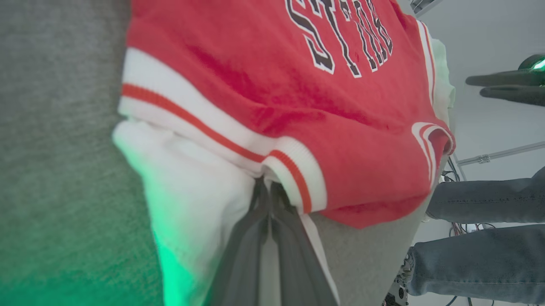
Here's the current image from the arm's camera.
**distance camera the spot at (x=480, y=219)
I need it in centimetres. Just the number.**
68.4

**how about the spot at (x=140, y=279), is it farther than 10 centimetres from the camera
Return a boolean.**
False

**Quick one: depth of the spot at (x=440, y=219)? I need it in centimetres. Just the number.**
81.2

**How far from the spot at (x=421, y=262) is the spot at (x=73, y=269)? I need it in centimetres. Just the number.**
62.9

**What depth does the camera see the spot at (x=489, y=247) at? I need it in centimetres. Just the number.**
41.5

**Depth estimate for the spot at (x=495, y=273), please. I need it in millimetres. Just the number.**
388

